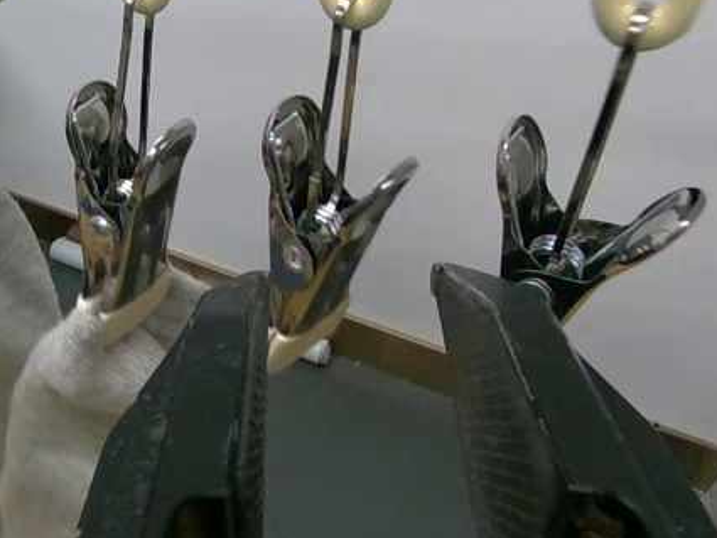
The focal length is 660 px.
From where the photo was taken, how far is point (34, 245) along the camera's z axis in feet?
0.85

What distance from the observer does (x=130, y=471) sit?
0.06m

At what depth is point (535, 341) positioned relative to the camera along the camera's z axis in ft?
0.26

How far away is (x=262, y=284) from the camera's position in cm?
8.9

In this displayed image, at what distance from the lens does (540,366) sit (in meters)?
0.07

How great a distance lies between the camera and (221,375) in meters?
0.07

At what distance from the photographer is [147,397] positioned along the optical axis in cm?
7.2
